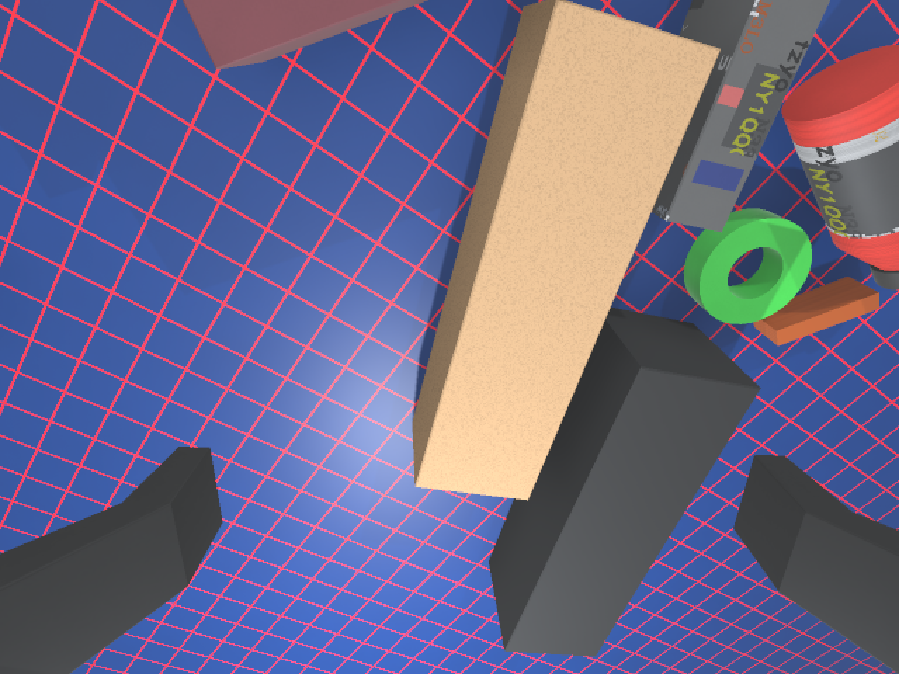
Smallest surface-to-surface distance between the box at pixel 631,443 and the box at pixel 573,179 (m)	0.020
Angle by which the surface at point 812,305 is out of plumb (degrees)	0
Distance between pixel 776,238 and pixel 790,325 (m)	0.057
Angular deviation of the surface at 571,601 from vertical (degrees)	90
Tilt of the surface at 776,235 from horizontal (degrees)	0
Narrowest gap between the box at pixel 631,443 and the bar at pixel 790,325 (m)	0.039
